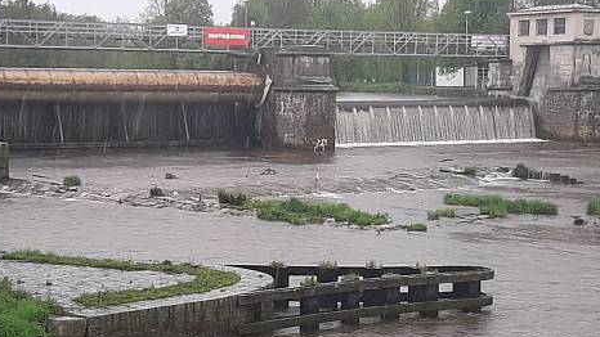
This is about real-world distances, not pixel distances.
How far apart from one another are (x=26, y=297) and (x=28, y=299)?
19 cm

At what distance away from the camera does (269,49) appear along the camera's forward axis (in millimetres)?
67243

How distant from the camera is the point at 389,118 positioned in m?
68.1

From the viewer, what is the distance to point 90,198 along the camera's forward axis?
39402 millimetres

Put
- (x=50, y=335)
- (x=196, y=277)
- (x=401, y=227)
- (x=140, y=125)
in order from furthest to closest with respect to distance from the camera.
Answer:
(x=140, y=125), (x=401, y=227), (x=196, y=277), (x=50, y=335)

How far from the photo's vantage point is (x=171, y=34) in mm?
68078

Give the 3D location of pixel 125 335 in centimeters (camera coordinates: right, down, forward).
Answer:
(-263, 251, 1677)

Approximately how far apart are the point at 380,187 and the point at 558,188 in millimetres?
7460

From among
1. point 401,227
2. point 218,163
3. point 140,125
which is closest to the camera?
point 401,227

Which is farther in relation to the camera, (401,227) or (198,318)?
(401,227)

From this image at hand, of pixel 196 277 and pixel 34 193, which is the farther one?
pixel 34 193

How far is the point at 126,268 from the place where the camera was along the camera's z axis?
69.1 feet

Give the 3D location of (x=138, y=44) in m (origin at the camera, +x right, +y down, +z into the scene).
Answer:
(-10.50, -8.08, 72.74)

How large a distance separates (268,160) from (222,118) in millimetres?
11292

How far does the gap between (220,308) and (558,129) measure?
5839cm

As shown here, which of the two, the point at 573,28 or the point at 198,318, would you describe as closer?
the point at 198,318

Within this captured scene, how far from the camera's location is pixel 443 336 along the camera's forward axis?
20.0 meters

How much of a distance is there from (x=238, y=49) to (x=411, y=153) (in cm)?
1482

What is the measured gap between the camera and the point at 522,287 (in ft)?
82.1

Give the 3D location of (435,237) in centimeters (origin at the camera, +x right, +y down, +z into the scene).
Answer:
(394, 200, 3267)

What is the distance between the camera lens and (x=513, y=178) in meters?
50.2

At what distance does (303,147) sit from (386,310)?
1672 inches

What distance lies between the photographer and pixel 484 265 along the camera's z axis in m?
27.8
